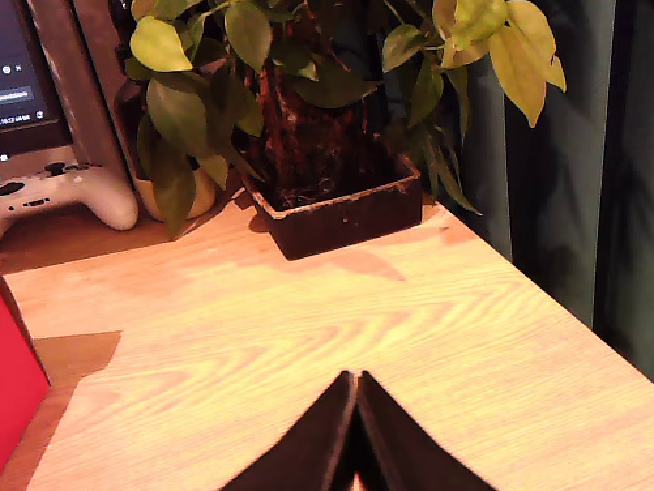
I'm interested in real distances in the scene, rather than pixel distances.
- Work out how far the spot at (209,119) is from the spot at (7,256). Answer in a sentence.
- Between the spot at (209,119) and the spot at (7,256), the distance is 24.4 centimetres.
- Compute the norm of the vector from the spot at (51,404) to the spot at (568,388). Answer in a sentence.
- The straight-line distance between the spot at (51,404) and the spot at (568,388) is 28.7 centimetres.
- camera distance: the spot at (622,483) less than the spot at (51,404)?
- yes
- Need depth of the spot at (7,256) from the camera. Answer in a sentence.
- The camera's distance to the spot at (7,256) comes out to 53.0 centimetres.
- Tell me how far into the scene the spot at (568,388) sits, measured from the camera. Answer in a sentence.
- The spot at (568,388) lies at roughly 29.8 centimetres from the camera.
